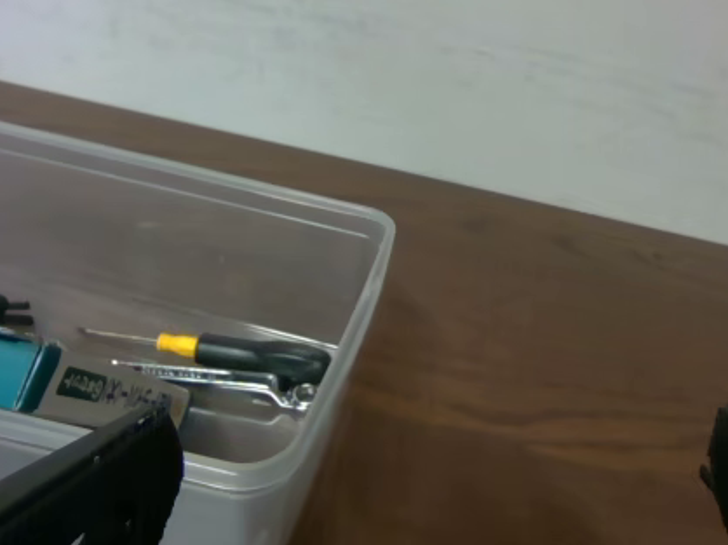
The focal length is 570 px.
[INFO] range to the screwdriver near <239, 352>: 32 centimetres
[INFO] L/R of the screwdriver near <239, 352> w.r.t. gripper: left
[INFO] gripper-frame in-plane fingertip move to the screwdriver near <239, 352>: 11 centimetres to the left; 12 centimetres down
